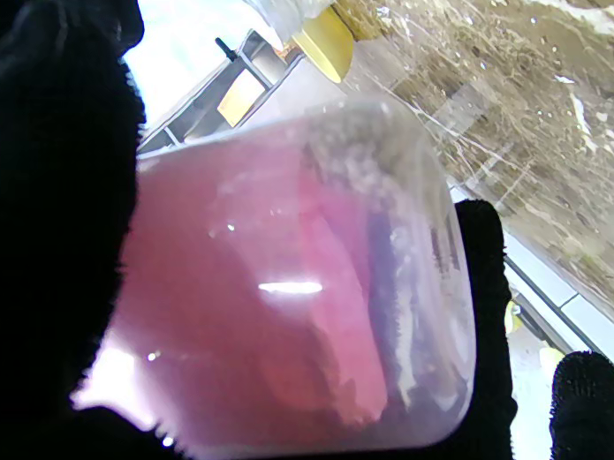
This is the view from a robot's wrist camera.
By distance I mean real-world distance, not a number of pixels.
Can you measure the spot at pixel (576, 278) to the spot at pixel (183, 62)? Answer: About 884mm.
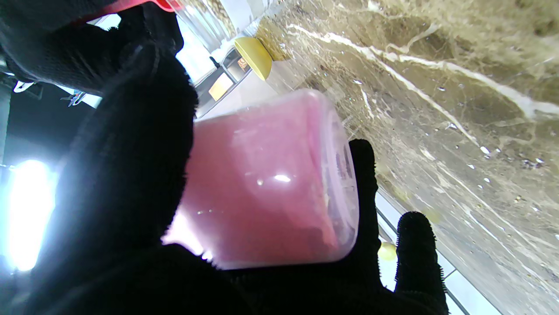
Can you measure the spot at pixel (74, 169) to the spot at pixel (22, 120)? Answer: About 3436mm.
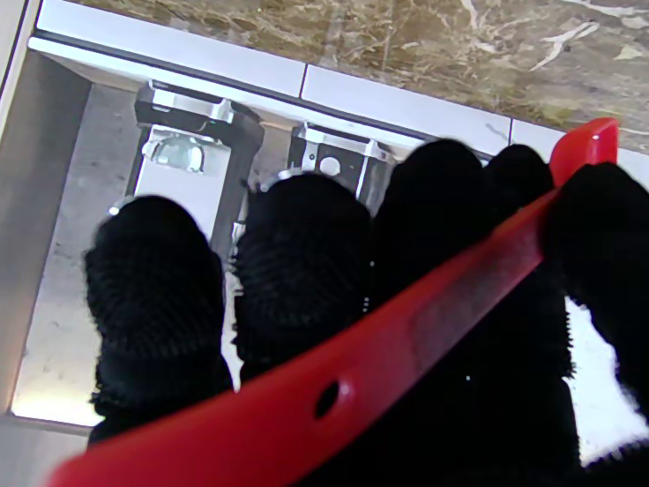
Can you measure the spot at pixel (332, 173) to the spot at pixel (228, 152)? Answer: About 102mm.
